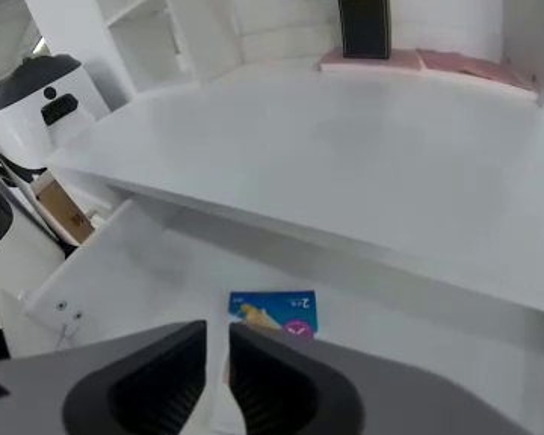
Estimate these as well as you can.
From the camera, how far is the small blue packet?
Answer:
21.9 centimeters
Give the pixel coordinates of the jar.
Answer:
I can't tell, because I don't see any jar.
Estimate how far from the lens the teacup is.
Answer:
I can't find the teacup in this picture.
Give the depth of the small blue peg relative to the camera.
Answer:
This photo doesn't show any small blue peg.
